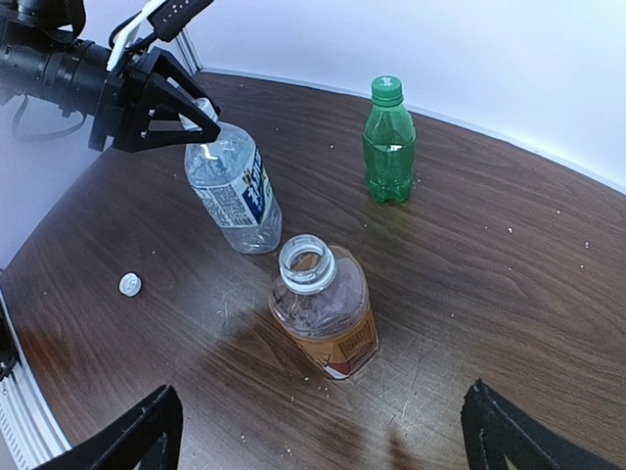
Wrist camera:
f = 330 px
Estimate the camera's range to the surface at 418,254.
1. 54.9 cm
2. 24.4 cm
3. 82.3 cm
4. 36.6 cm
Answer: 4
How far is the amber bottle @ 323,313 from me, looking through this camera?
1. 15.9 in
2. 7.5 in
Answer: 2
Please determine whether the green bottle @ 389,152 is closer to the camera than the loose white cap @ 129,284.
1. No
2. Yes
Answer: 2
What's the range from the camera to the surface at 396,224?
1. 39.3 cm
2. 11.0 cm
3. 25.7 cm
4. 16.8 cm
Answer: 1
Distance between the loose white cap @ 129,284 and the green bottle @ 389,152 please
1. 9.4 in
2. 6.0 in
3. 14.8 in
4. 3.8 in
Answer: 3
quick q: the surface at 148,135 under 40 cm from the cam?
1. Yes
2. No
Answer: 1
